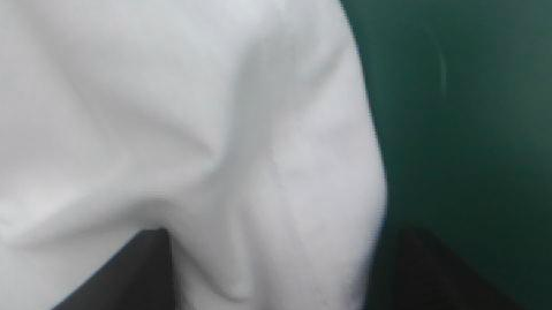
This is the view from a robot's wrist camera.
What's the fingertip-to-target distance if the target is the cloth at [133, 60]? 54 mm.
